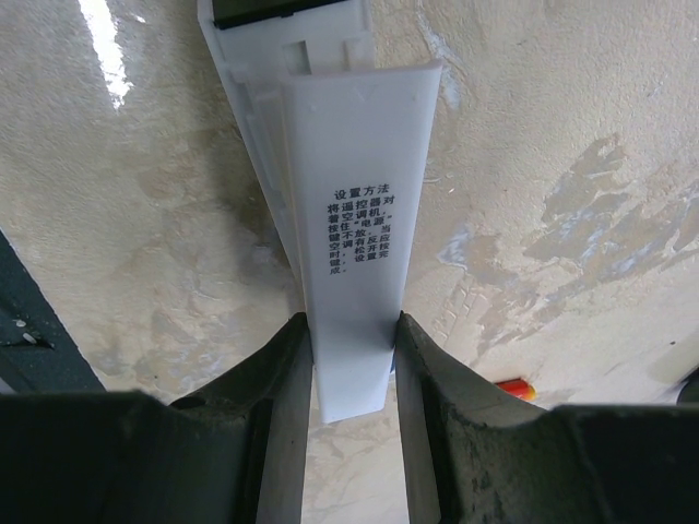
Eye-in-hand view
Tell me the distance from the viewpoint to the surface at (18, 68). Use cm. It's 8.7 cm away.
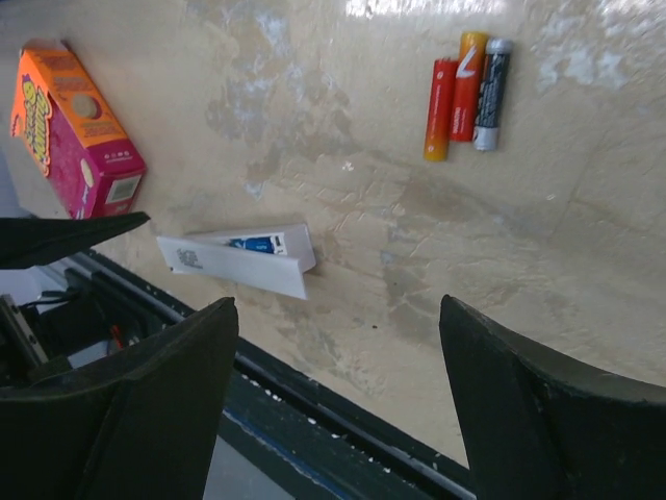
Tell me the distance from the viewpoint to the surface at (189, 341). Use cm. It's 10.1 cm away.
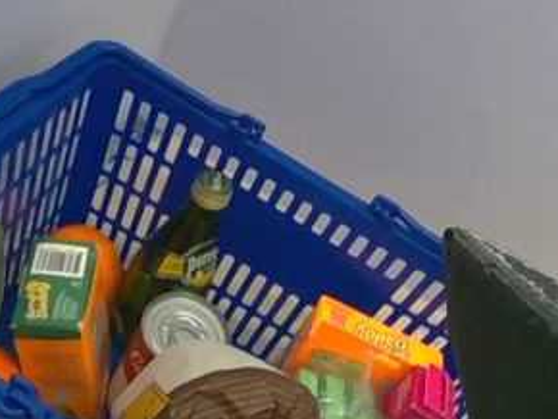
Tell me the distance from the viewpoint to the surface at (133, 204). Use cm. It's 63.3 cm away.
